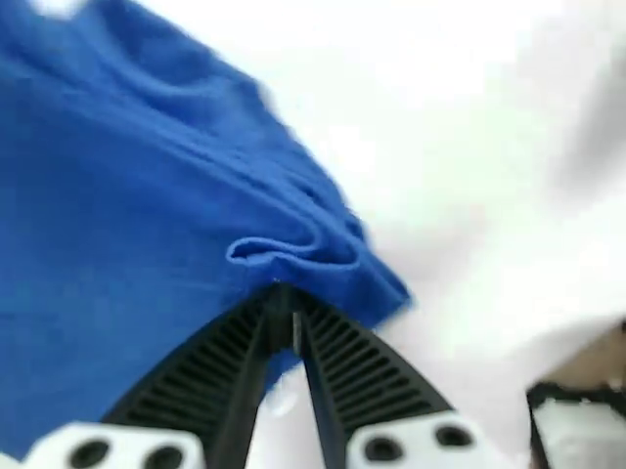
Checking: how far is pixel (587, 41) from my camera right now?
12.4 cm
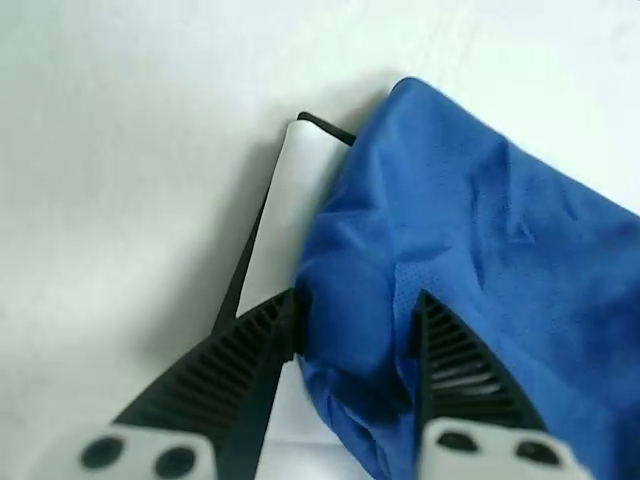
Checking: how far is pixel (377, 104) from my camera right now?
19.6 cm
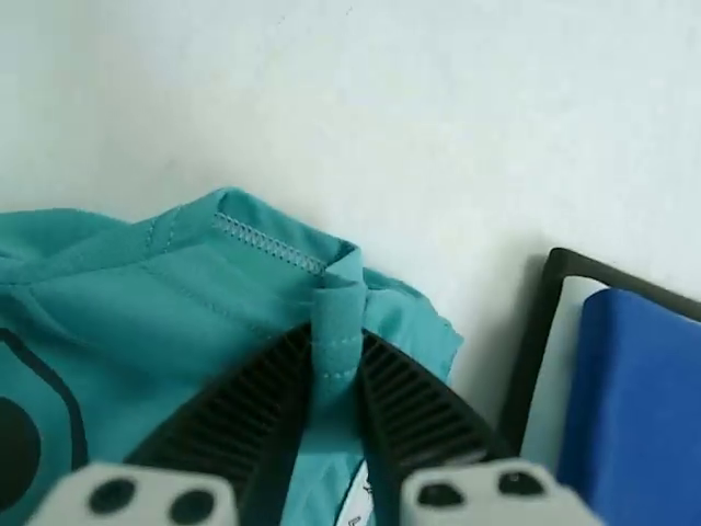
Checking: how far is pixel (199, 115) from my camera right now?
18.0 cm
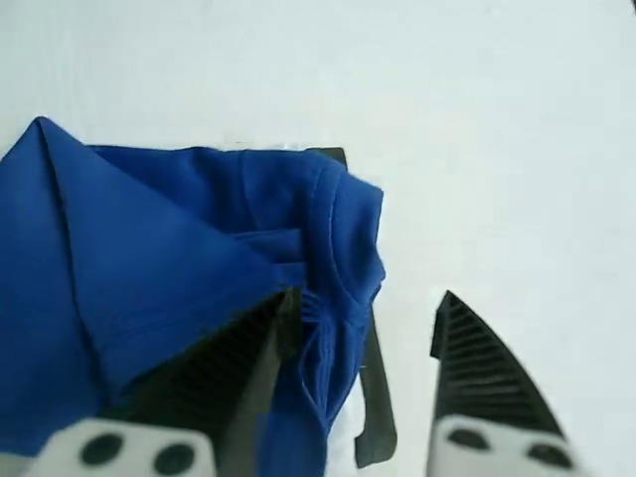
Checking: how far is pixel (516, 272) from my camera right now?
25.9 cm
